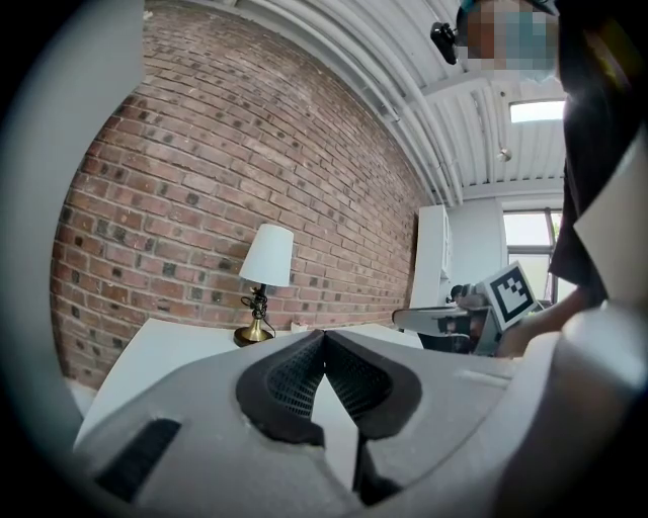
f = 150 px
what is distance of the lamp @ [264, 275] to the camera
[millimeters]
410
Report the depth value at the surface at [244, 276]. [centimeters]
39.9
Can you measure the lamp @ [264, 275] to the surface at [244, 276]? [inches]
2.3
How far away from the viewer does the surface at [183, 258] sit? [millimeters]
381
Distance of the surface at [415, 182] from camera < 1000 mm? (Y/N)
N
